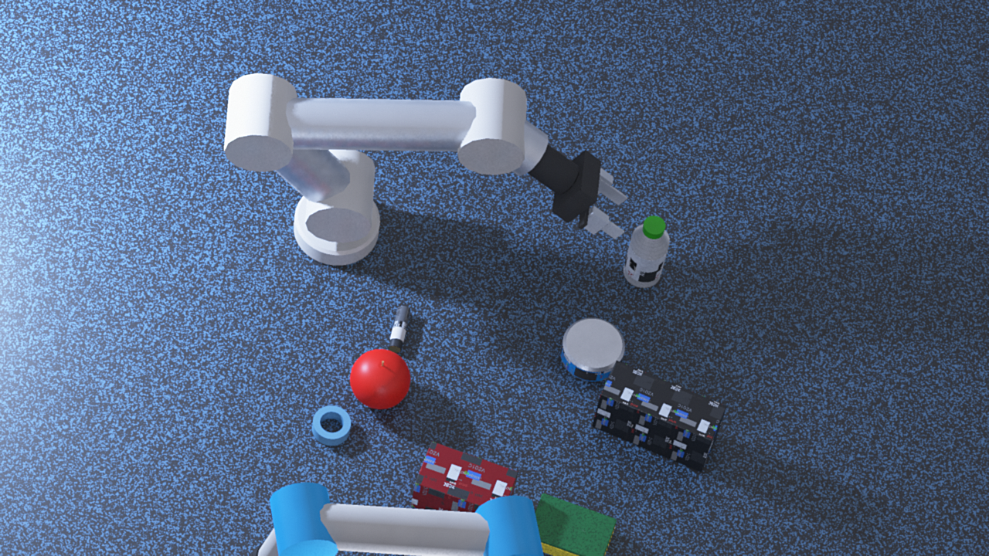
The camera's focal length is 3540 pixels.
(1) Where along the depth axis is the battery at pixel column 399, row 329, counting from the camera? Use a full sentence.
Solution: Seen from the camera, the battery at pixel column 399, row 329 lies at a depth of 4.8 m.
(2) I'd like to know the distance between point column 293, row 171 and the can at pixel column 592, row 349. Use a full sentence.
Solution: The real-world distance between point column 293, row 171 and the can at pixel column 592, row 349 is approximately 0.5 m.
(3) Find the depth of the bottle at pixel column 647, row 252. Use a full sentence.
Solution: The z-distance from the camera to the bottle at pixel column 647, row 252 is 4.8 m.
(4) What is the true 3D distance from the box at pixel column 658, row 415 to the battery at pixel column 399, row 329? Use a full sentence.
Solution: The real-world distance between the box at pixel column 658, row 415 and the battery at pixel column 399, row 329 is approximately 0.4 m.
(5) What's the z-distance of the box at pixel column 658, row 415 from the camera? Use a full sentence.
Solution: Along the camera's viewing axis, the box at pixel column 658, row 415 is 4.7 m out.
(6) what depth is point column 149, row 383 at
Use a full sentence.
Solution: The distance from the camera to point column 149, row 383 is 4.7 m.
